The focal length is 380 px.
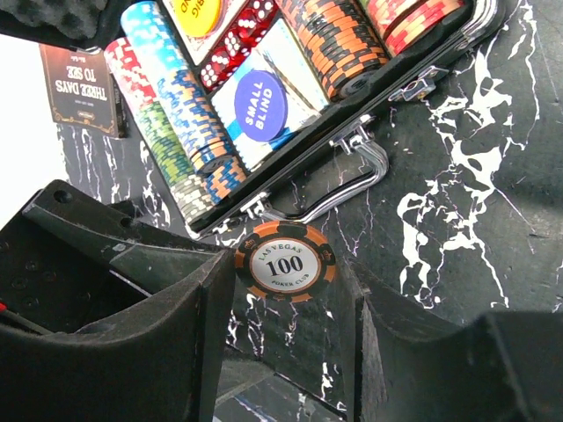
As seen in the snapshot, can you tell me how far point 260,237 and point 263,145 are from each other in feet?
0.482

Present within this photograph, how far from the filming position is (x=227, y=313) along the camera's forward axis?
0.428ft

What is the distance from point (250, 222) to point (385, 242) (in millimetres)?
137

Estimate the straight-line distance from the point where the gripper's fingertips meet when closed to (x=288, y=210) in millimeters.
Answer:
172

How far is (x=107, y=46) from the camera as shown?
36.0cm

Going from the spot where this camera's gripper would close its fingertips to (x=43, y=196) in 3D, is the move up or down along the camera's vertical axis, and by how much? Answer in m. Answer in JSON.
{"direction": "up", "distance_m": 0.026}

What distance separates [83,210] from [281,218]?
0.151 metres

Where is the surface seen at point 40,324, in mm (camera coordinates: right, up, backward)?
(-104, -49, -169)

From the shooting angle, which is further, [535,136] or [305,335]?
[305,335]

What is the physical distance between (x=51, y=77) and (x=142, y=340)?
22.37 inches

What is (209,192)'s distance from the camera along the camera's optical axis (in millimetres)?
308

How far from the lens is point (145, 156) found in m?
0.448

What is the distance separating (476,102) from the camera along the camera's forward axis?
0.673 feet

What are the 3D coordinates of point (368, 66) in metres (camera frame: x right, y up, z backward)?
(0.046, 0.077, -0.200)

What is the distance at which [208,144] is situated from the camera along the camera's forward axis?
0.304 meters

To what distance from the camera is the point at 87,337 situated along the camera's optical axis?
0.210ft

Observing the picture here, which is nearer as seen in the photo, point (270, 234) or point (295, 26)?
point (270, 234)

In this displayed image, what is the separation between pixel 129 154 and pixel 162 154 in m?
0.155

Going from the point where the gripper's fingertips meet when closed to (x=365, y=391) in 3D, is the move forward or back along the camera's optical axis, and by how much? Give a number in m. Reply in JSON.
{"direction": "back", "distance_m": 0.075}

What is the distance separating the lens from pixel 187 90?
1.016ft

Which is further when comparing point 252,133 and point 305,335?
point 305,335

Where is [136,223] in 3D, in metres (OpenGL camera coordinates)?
(-0.072, -0.006, -0.195)

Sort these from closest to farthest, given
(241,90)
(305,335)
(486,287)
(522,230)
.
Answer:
(522,230)
(486,287)
(241,90)
(305,335)

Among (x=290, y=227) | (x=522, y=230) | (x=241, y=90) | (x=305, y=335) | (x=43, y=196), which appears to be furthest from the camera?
(x=305, y=335)

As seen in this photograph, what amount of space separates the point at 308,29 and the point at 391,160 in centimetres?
9.6

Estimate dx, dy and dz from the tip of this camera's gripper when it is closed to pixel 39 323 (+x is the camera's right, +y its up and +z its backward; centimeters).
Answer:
(-10.5, -3.0, -1.9)

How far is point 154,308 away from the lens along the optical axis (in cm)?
9.0
